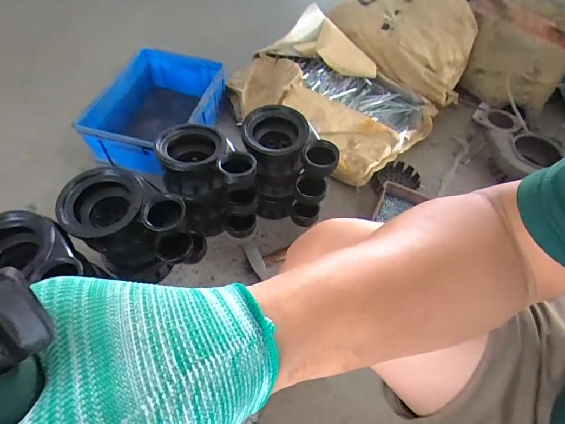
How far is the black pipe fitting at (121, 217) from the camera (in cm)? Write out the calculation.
Opposite edges: (90, 169), (194, 263)
True size ≈ 28.7 cm
Size in the image = √((194 − 90)² + (263 − 169)²) = 140 px
Focal length ≈ 340 px
Distance from the camera = focal length × true size / size in the image = 340 × 28.7 / 140 = 69.7 cm
